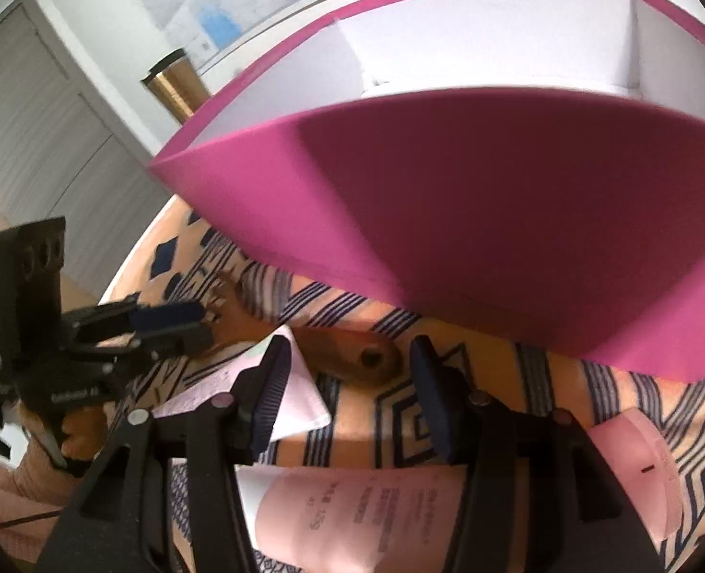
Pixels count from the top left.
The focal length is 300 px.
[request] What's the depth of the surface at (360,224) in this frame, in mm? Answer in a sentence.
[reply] In this image, the depth of the surface at (360,224) is roughly 80 mm.
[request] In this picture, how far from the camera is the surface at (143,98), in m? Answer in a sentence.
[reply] From the lens, the surface at (143,98) is about 0.700 m away.
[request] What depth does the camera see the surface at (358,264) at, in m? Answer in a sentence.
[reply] From the lens, the surface at (358,264) is about 0.112 m away.
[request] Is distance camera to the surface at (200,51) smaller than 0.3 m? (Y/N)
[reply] N
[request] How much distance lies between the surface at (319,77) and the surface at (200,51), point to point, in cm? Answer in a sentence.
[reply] The 3D distance between the surface at (319,77) and the surface at (200,51) comes to 44.9 cm.
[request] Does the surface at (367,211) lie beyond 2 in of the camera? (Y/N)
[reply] Y
